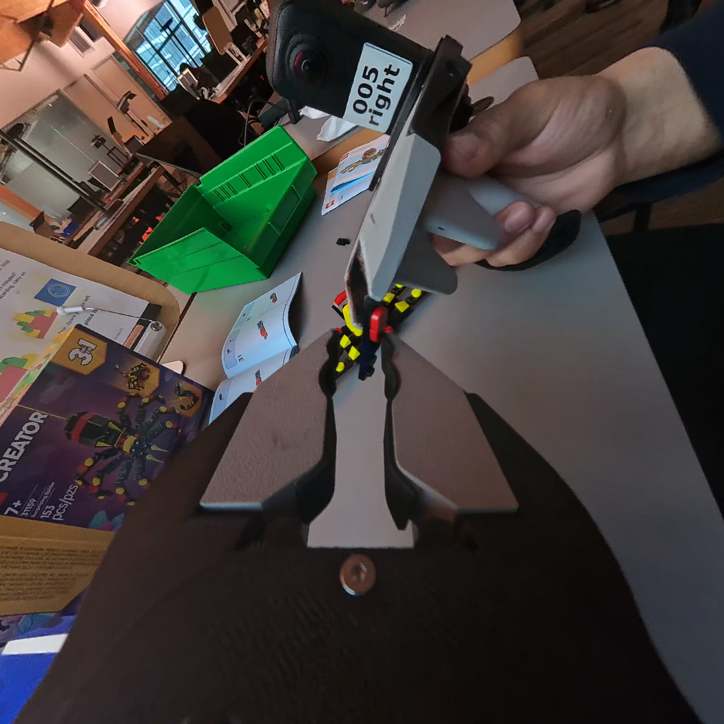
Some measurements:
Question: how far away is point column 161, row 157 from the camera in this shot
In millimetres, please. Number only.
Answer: 751

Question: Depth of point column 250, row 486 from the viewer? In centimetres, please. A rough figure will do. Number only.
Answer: 7

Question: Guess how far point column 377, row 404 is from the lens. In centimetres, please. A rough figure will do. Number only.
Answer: 23

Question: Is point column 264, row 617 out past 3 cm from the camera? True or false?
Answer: True.

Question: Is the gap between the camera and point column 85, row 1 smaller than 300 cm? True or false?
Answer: False.

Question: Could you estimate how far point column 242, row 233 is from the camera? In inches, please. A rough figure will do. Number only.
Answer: 24

